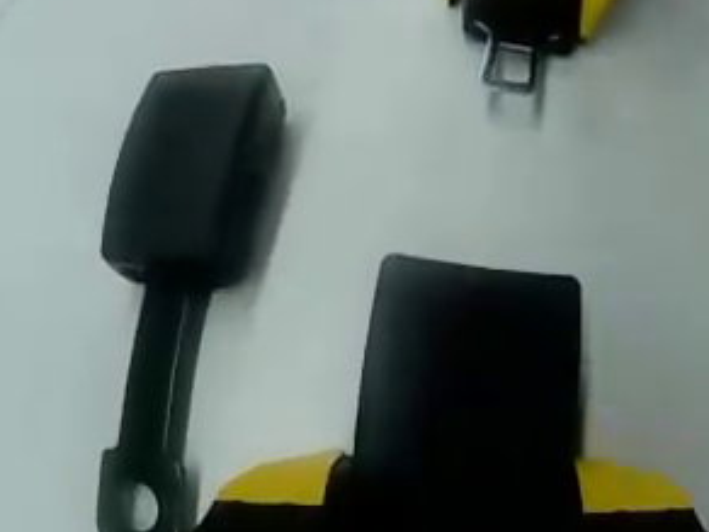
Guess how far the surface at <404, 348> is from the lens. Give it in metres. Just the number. 0.110
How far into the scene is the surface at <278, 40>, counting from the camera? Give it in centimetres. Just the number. 21.8
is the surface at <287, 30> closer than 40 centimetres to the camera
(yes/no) Yes.
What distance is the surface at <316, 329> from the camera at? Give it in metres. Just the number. 0.151
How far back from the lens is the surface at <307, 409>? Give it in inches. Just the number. 5.5
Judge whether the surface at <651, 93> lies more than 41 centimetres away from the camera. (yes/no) No.
